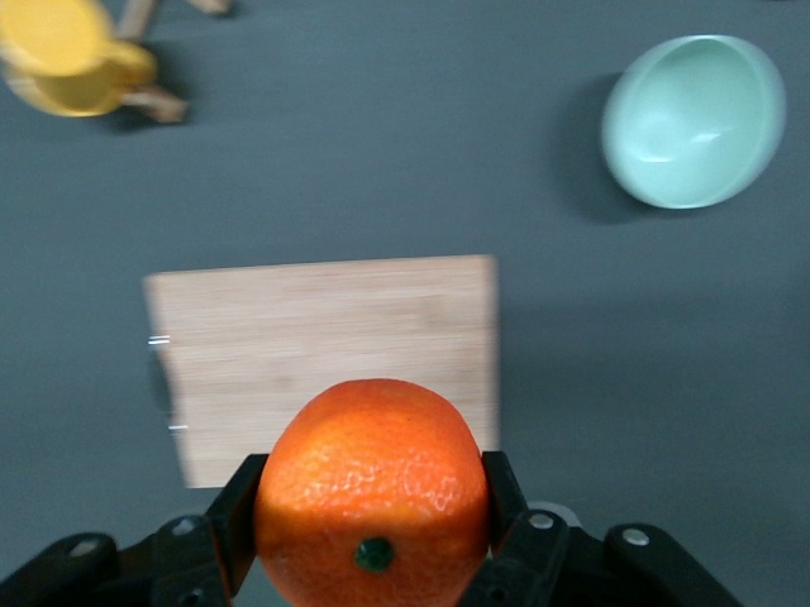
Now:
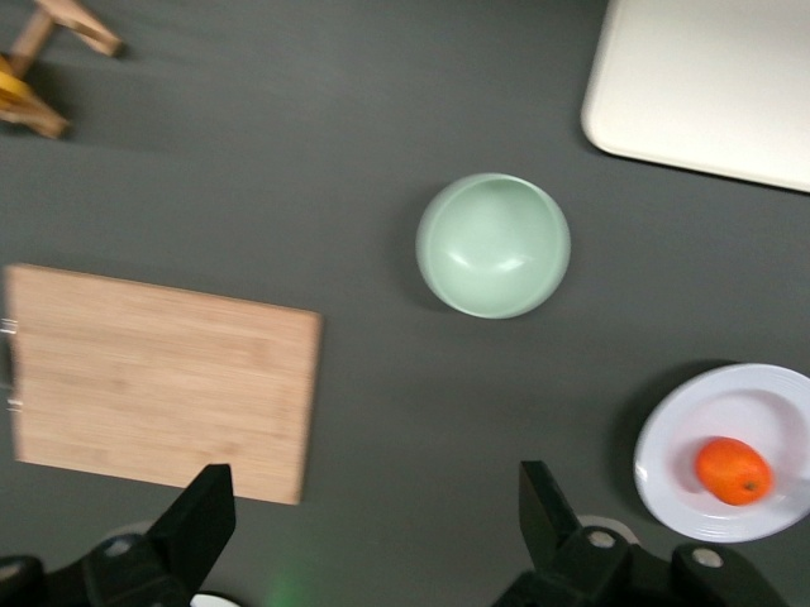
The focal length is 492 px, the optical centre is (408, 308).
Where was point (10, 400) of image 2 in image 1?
[171, 425]
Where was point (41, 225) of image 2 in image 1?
[173, 225]
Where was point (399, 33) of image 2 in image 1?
out of view
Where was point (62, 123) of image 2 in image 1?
[181, 105]
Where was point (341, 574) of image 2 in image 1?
hidden
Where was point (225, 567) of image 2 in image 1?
hidden
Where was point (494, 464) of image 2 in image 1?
[704, 385]
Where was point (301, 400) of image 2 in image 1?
[486, 355]
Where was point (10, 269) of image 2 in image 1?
[151, 280]
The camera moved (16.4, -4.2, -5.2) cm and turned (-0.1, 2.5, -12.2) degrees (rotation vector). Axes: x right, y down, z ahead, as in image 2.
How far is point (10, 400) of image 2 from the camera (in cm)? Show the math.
In image 1: (171, 425)
Lens distortion: small
Corrected for the turn = (171, 425) rotated by (0.1, -2.5, 12.2) degrees = (124, 371)
Disparity in x = 124 - 10 = 114 px
Pixels from centre = 124 - 408 = -284 px
Depth = (focal length * move right - pixels from centre * move ahead) / disparity = (492 * 16.4 - (-284) * (-5.2)) / 114 = (8068.8 - 1476.8) / 114 = 6592 / 114 = 57.8 cm
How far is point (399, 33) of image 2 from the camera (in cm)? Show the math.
In image 1: out of view, so can't triangulate
Estimated depth ≈ 46.3 cm
